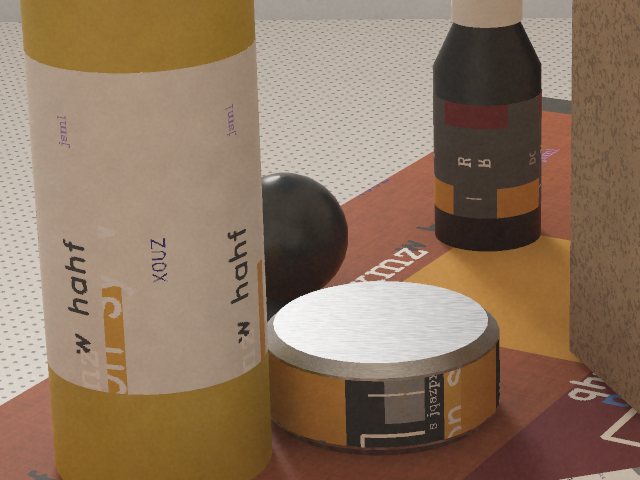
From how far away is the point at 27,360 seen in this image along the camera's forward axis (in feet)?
9.71

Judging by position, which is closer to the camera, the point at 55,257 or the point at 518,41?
the point at 55,257

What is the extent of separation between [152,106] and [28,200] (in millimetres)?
2843

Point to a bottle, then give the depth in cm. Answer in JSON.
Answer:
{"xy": [487, 130], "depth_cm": 97.3}

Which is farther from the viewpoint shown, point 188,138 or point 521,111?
point 521,111

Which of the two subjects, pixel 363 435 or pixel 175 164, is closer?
pixel 175 164

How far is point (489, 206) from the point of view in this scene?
38.77 inches

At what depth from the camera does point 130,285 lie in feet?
2.46

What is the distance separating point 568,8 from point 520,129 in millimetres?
3520

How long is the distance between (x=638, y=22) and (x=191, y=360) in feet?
0.62

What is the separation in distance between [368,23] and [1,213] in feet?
3.90

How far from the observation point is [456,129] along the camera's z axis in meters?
0.98

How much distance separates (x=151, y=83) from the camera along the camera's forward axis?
72.7 centimetres

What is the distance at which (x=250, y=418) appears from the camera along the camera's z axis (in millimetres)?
785

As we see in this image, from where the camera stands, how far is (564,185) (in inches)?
42.13

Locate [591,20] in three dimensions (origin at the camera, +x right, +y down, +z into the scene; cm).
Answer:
(9.6, -7.8, 82.0)

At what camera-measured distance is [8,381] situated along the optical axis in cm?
289.8

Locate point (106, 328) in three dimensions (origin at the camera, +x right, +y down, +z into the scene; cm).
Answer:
(-7.0, 2.9, 75.7)
